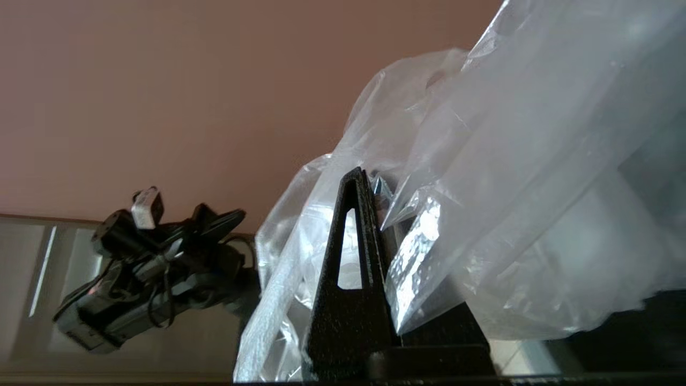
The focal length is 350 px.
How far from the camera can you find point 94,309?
562mm

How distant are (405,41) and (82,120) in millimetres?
617

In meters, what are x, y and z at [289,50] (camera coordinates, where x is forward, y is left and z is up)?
(0.600, 0.093, 0.250)

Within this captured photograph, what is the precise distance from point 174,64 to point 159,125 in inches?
4.95

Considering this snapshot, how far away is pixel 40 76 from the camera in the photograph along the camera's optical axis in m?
0.602

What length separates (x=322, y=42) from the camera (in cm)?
59.6

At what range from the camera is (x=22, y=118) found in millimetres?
642

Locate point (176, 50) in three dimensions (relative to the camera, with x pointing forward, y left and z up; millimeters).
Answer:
(591, 286, 248)

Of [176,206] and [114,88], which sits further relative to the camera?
[176,206]

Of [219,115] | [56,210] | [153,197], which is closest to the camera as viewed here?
[153,197]

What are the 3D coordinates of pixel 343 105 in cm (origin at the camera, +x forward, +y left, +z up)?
(66.3, -0.1, 17.0)

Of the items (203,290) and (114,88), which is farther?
(114,88)

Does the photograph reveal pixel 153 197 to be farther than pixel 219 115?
No

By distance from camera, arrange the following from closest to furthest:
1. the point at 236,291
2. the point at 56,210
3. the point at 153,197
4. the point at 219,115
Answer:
the point at 153,197
the point at 236,291
the point at 219,115
the point at 56,210

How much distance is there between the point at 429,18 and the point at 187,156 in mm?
526

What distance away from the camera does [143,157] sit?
2.286 ft

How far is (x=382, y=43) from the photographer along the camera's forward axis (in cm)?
60.8

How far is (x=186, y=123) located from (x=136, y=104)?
0.296 ft

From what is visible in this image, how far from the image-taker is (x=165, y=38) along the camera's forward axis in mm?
581

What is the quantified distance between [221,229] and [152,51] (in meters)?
0.347

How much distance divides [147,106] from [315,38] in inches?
13.23

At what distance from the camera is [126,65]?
0.597 metres

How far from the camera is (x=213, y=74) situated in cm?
61.5
